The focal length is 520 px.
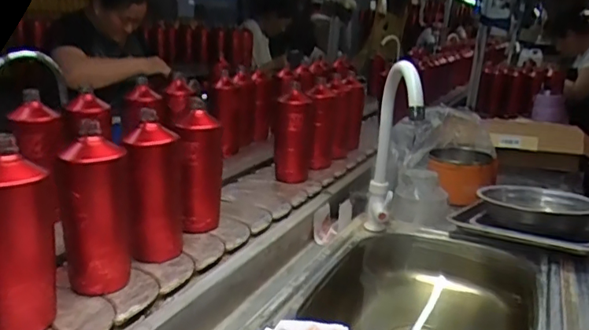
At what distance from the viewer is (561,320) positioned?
0.674 m

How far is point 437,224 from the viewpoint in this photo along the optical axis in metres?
0.964

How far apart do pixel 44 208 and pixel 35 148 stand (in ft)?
1.010

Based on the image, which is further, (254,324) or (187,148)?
(187,148)

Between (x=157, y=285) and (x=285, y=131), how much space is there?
0.521 m

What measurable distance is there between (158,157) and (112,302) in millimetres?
199

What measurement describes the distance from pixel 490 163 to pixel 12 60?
3.588 ft

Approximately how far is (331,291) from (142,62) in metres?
1.250

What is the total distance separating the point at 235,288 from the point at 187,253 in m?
0.097

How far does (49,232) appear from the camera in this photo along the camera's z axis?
574 mm

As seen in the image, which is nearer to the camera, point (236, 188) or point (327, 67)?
point (236, 188)

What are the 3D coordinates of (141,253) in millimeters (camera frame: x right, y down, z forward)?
(-216, 125, 735)

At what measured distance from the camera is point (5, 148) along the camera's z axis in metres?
0.539

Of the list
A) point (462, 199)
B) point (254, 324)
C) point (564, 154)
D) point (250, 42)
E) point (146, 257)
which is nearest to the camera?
point (254, 324)

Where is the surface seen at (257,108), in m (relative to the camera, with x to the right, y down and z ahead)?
(-0.105, -0.162, 1.497)

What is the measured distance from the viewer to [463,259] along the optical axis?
0.943m

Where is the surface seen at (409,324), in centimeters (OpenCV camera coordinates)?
(16.8, 23.4, 76.1)

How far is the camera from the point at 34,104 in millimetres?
835

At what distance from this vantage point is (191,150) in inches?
31.90

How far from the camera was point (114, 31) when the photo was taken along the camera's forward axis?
195.7 centimetres

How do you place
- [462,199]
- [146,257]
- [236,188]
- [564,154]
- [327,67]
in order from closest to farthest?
[146,257], [236,188], [462,199], [564,154], [327,67]

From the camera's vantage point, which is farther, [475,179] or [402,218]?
[475,179]

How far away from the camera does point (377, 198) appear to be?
943 millimetres
